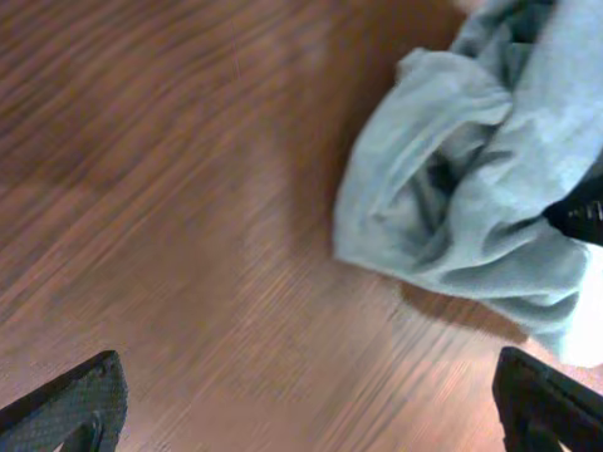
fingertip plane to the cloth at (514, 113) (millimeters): 95
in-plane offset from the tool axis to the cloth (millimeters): 81 to the right / 41 up
